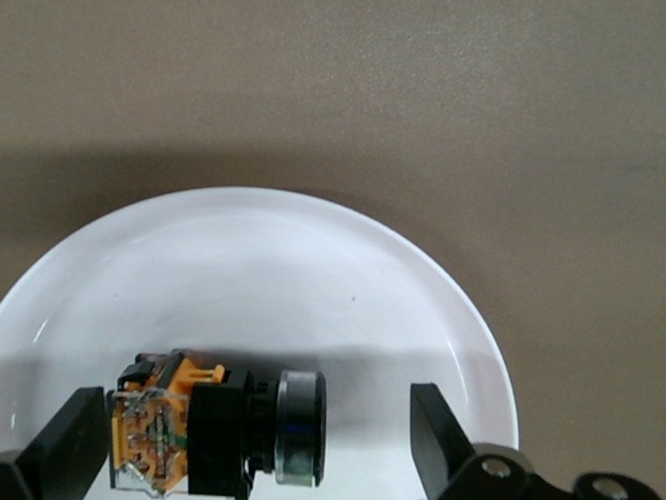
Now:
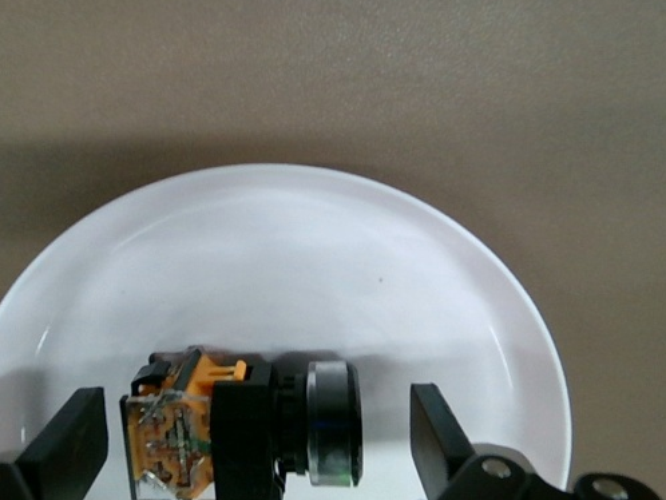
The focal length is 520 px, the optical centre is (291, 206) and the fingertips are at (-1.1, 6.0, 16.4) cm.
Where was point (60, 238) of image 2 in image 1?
[62, 244]
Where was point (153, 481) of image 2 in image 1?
[131, 472]
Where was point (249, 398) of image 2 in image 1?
[224, 400]
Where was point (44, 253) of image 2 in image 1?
[46, 256]
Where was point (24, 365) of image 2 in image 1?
[20, 356]
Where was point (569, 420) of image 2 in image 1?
[515, 436]
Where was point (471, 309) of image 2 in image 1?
[434, 331]
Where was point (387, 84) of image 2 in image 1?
[368, 121]
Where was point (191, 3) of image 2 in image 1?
[196, 37]
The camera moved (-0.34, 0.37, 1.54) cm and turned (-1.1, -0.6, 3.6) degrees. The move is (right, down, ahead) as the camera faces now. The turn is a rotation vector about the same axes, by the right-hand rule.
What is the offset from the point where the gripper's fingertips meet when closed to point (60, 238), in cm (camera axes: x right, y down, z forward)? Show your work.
Same point in image 1: (62, 244)
Lens distortion: small, but the shift is too small to rely on once the turn is undone
Depth ≈ 14.5 cm
Right of the camera = (x - centre x) · depth / focal length = (60 - 291) · 14.5 / 520 = -6.4 cm
Down from the camera = (y - centre y) · depth / focal length = (238 - 206) · 14.5 / 520 = 0.9 cm
From the fingertips = (right, down, depth) - fingertips = (-6.4, 0.9, 14.5) - (-1.1, 6.0, 16.4) = (-5.3, -5.1, -1.9) cm
If I closed now, would that point be between the fingertips? no
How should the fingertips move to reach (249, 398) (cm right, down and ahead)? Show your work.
Same point in image 1: (224, 400)
Lens distortion: small
Corrected for the turn = (224, 400) rotated by (1.1, 0.6, -3.6) degrees = (242, 392)
Parallax in x = 242 - 249 = -7 px, too small to triangulate
Depth ≈ 14.3 cm
Right of the camera = (x - centre x) · depth / focal length = (249 - 291) · 14.3 / 520 = -1.2 cm
Down from the camera = (y - centre y) · depth / focal length = (398 - 206) · 14.3 / 520 = 5.3 cm
From the fingertips = (right, down, depth) - fingertips = (-1.2, 5.3, 14.3) - (-1.1, 6.0, 16.4) = (-0.1, -0.7, -2.1) cm
If I closed now, would that point be between the fingertips? yes
